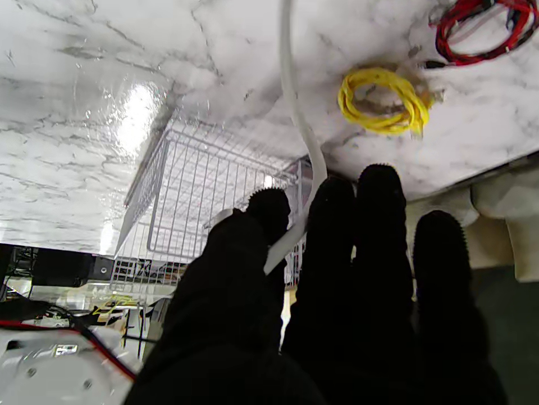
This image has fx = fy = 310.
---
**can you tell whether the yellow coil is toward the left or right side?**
Right

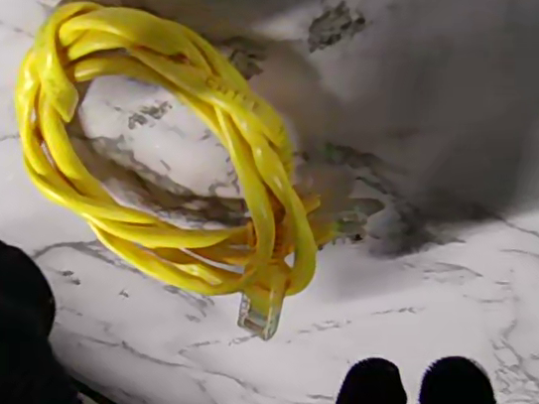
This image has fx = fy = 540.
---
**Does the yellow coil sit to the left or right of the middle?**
Left

